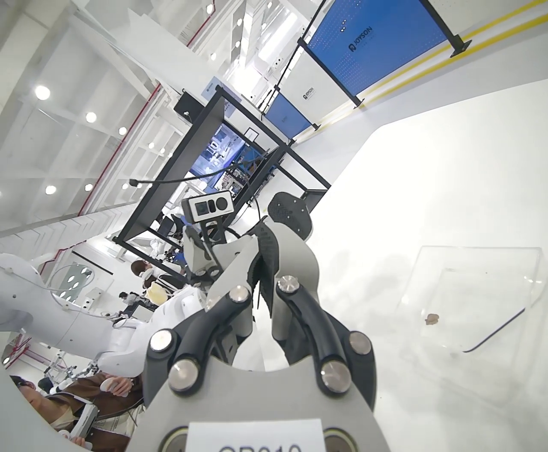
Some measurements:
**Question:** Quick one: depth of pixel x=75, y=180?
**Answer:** About 349.0 centimeters from the camera.

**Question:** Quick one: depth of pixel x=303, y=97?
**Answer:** About 353.3 centimeters from the camera.

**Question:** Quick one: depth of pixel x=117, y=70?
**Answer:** About 289.9 centimeters from the camera.

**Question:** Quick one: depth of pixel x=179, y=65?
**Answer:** About 273.8 centimeters from the camera.

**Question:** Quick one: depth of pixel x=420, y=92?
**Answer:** About 170.2 centimeters from the camera.

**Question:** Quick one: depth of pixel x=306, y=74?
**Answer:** About 309.0 centimeters from the camera.

